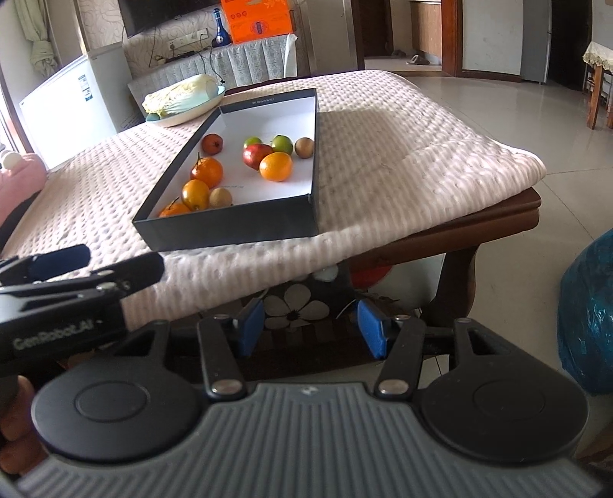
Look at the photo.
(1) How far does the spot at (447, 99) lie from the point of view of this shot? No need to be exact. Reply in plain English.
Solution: 171 cm from the camera.
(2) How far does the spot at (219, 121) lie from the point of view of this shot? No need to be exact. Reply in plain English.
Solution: 43 cm from the camera.
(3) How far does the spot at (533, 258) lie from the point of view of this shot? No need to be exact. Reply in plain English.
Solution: 70 cm from the camera.
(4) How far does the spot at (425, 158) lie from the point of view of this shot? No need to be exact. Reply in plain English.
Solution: 29 cm from the camera.
